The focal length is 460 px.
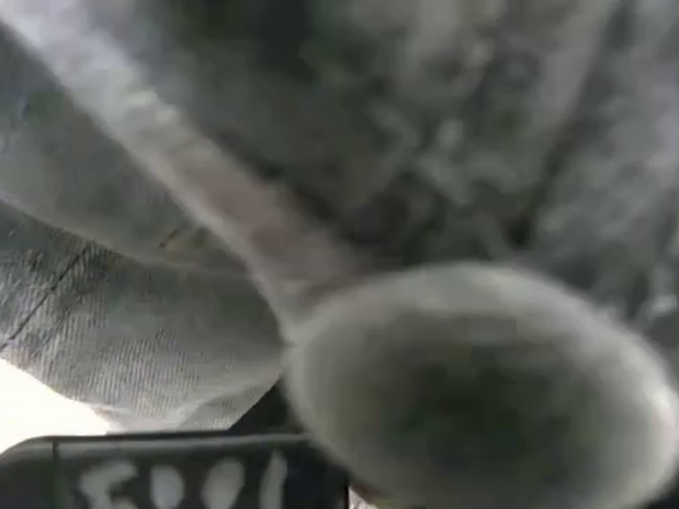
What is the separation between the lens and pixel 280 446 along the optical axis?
35 mm

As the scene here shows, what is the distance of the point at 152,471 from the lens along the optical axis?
0.04 metres

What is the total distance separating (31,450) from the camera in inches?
1.32

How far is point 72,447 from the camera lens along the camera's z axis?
0.03m
